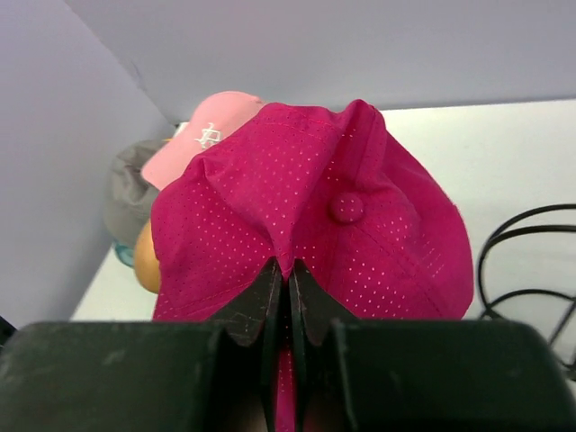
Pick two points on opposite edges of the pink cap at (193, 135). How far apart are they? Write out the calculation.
Real size: about 21.8 cm
Endpoints: (143, 177), (247, 93)
Size in the image = sqrt((247 - 143)^2 + (177 - 93)^2) = 134 px
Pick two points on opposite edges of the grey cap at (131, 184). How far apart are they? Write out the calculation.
Real size: about 18.0 cm
Endpoints: (124, 244), (137, 142)
Size in the image = sqrt((137 - 124)^2 + (244 - 142)^2) = 103 px
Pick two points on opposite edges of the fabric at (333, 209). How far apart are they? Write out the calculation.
Real size: about 14.6 cm
Endpoints: (152, 211), (456, 209)
Size in the image = sqrt((456 - 152)^2 + (211 - 209)^2) = 304 px
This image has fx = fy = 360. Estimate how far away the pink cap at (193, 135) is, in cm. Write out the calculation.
Depth = focal length * real size / size in the image = 360 * 21.8 / 134 = 58.6 cm
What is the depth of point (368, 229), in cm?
15.0
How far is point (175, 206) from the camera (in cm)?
15.8
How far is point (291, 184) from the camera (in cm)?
13.4
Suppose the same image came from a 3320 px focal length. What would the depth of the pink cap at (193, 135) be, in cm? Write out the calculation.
Depth = focal length * real size / size in the image = 3320 * 21.8 / 134 = 540.1 cm
